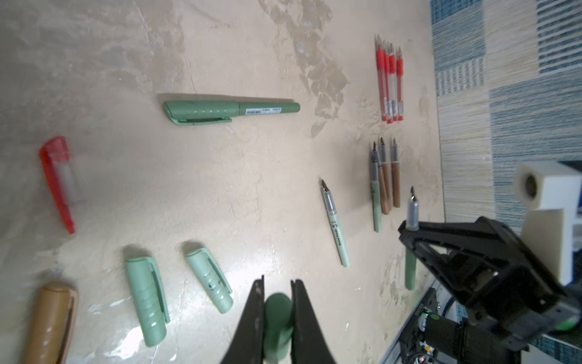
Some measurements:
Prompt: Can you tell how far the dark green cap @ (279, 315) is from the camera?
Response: Approx. 2.8 inches.

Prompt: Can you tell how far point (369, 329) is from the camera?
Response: Approx. 13.0 inches.

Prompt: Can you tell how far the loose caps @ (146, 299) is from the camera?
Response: Approx. 5.4 inches.

